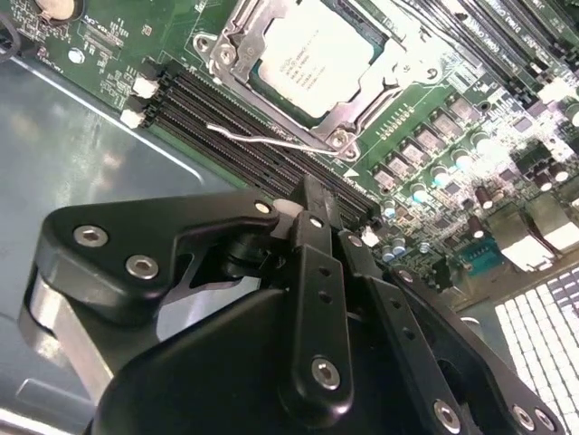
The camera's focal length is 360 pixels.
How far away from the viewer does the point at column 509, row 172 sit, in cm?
19.4 cm

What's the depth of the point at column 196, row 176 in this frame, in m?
0.214 m

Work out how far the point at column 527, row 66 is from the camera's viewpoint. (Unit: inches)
6.1 in

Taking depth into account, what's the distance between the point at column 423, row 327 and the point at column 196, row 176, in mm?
154 mm

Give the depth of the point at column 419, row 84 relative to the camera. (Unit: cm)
17.3 cm

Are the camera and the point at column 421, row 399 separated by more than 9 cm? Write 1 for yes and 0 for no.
0

